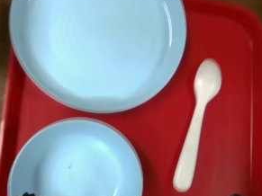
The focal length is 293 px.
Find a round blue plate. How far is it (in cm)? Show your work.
Location: (97, 24)
Endpoints: (10, 28), (185, 28)
Size in pixels = 185 - 10 = 175 px
True size ≈ 18.5 cm
Depth = focal length · true size / size in pixels = 293 · 18.5 / 175 = 31.0 cm
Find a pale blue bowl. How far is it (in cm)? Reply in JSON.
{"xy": [75, 186], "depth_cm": 30.5}
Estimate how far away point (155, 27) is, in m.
0.337
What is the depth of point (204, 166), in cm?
34.0
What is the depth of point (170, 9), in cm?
33.1
